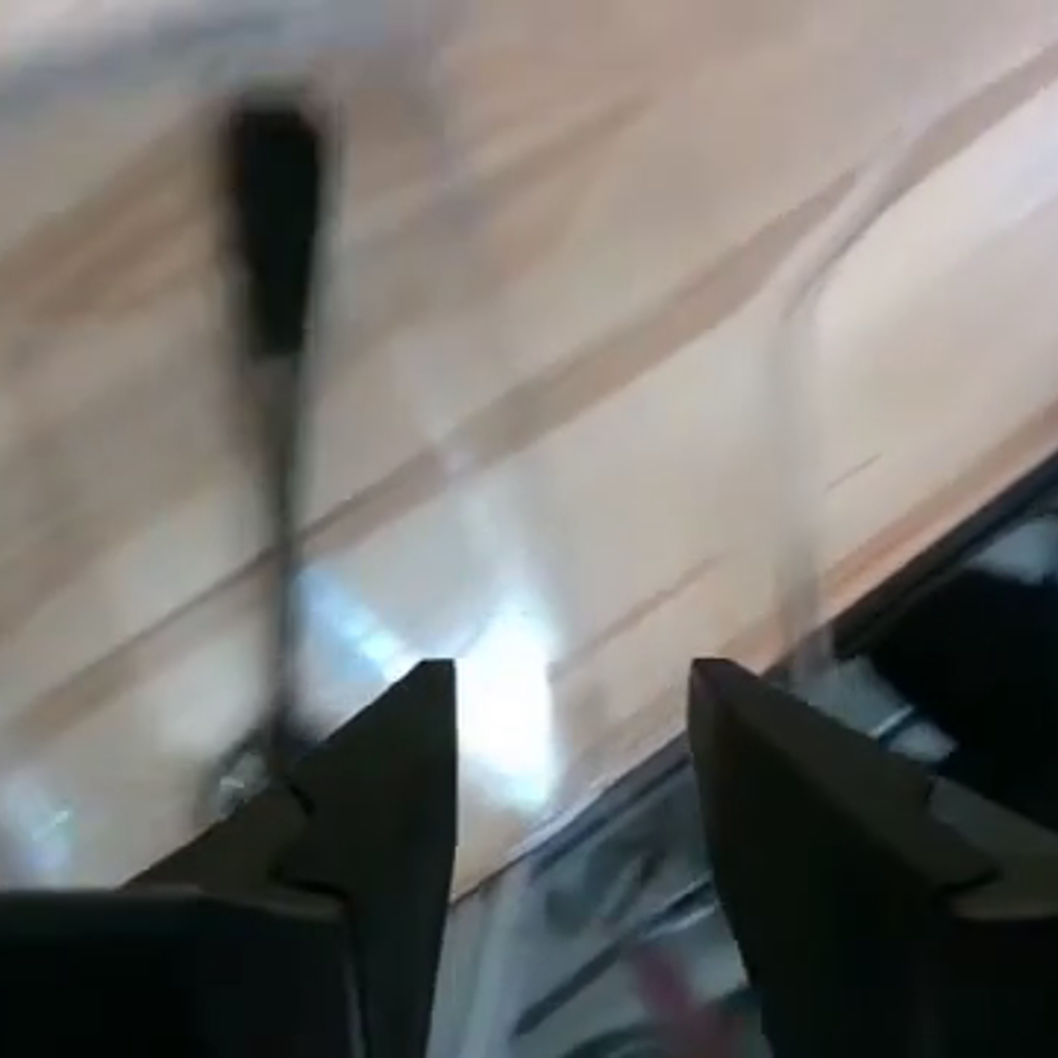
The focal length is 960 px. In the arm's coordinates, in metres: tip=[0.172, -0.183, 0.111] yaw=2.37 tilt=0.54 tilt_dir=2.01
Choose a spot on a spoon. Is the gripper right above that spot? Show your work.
Spoon: at (274, 442)
Going straight down, the gripper lands at: (265, 384)
Offset right in the image ≈ 0.001 m
Offset up in the image ≈ -0.013 m
Image right, in the arm's axes = (cos(yaw), sin(yaw)) = (cos(2.37), sin(2.37)) = (-0.717, 0.697)
Image up, in the arm's axes = (-sin(yaw), cos(yaw)) = (-0.697, -0.717)
Move = offset right × image right + offset up × image up = 0.001 × (-0.717, 0.697) + (-0.013) × (-0.697, -0.717) = (0.008, 0.010) m
New position = tip + move = (0.172, -0.183) + (0.008, 0.010) = (0.180, -0.173) m
Distance to move = √(0.008² + 0.010²) = 0.013 m
Lined up (within 0.02 m)? 0.013 < 0.02, so yes
